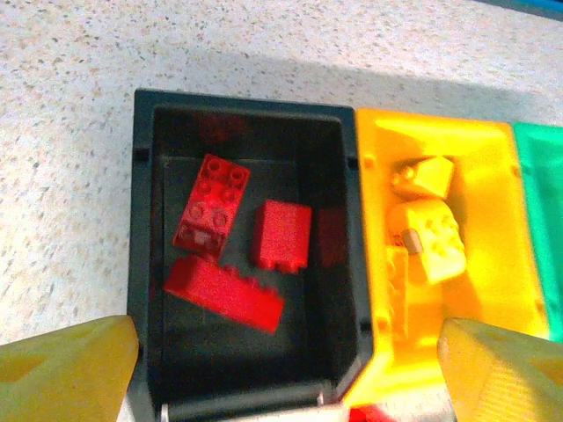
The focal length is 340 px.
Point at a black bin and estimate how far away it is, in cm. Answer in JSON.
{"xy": [206, 368], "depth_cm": 22.4}
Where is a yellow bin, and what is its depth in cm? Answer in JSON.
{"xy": [497, 292], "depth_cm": 23.5}
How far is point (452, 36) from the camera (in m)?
0.34
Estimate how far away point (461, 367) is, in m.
0.08
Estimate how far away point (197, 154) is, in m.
0.24
